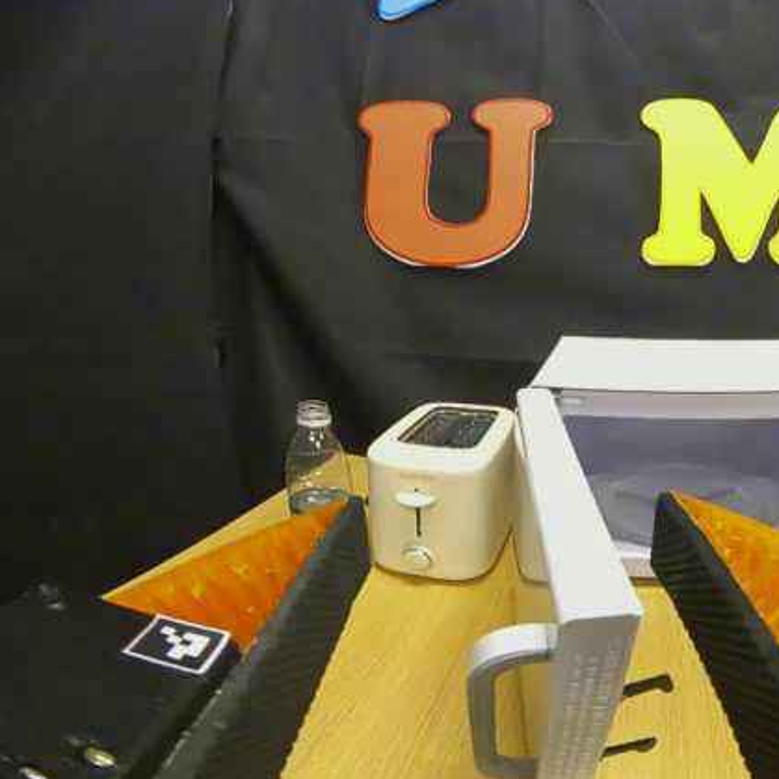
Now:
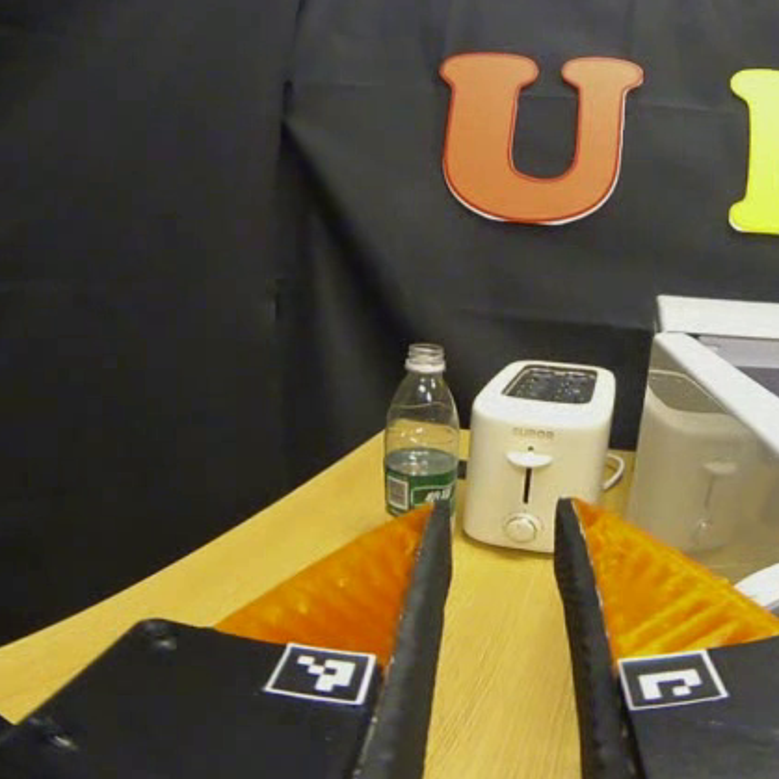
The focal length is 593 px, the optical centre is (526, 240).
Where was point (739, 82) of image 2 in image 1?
[649, 114]
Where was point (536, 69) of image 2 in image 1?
[448, 114]
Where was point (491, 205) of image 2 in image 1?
[410, 251]
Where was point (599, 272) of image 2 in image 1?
[516, 311]
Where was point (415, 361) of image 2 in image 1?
[305, 417]
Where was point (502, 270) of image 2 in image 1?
[424, 313]
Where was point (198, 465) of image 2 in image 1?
[160, 500]
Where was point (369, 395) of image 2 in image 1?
hidden
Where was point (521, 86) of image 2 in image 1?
[434, 132]
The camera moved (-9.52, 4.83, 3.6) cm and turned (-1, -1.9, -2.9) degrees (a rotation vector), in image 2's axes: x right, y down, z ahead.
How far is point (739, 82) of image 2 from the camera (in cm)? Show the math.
Match in image 1: (649, 114)
Lens distortion: too large to triangulate
Estimated depth ≈ 84.9 cm
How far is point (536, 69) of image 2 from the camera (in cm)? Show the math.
Match in image 1: (448, 114)
Lens distortion: too large to triangulate
Estimated depth ≈ 87.8 cm
